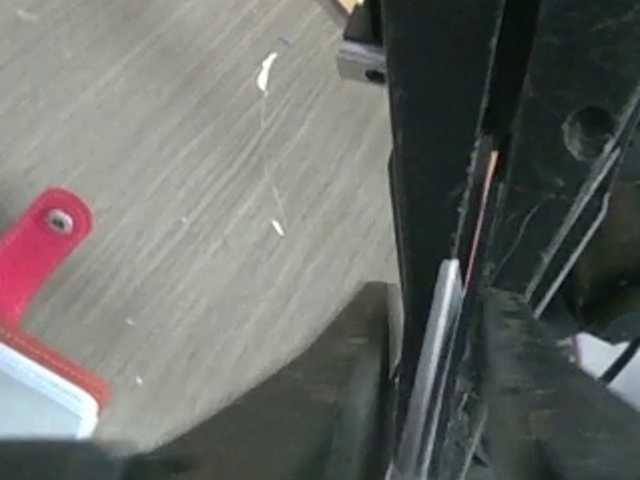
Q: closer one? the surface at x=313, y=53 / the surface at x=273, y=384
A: The surface at x=273, y=384
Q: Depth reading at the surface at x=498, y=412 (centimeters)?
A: Around 8.9 cm
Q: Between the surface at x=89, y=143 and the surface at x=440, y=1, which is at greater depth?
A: The surface at x=89, y=143
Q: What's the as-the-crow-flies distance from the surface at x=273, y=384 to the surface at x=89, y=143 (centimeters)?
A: Around 29.2 cm
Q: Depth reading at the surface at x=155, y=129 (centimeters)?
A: Around 40.1 cm
